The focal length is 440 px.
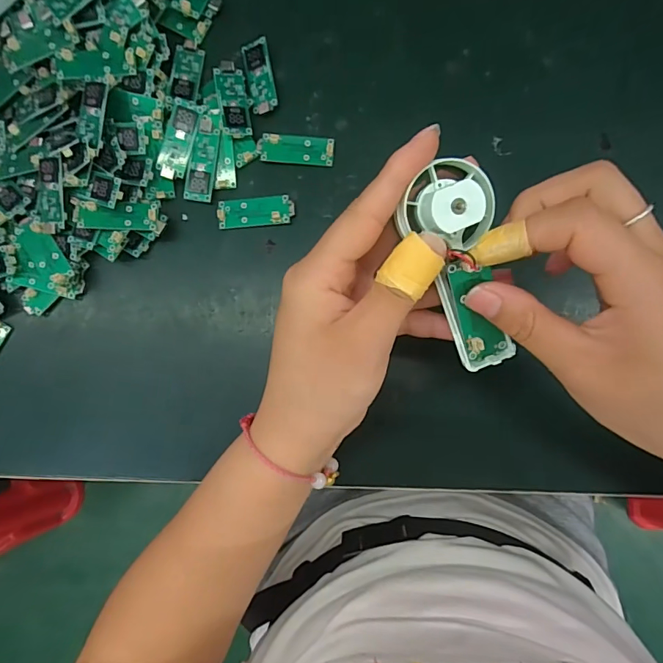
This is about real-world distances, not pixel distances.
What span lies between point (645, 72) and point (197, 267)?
318mm

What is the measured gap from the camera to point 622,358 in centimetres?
16.4

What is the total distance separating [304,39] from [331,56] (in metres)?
0.022

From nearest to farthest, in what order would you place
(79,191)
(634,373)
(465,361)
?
(634,373) → (465,361) → (79,191)

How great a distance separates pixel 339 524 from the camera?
37.4cm

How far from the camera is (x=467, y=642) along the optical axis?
9.07 inches

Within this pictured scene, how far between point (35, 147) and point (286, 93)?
0.551 feet

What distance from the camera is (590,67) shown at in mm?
290

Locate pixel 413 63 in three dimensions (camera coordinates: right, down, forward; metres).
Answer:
(0.055, -0.181, 0.300)

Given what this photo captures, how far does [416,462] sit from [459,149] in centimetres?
20.6

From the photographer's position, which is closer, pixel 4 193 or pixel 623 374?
pixel 623 374

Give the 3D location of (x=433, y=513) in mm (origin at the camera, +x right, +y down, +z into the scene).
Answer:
(83, 147, 360)

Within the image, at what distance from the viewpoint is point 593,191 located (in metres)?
0.172

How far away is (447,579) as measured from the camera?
0.286 meters

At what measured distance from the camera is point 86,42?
0.281m

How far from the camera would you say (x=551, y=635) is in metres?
0.243

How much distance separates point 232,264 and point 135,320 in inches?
2.96

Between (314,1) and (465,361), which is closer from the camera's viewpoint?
(465,361)

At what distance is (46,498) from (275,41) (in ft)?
3.460

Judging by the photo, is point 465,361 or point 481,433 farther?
point 481,433

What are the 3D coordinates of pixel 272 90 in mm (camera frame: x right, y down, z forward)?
(-39, -161, 296)

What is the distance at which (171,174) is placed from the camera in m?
0.293

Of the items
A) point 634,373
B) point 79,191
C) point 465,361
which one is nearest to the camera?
point 634,373
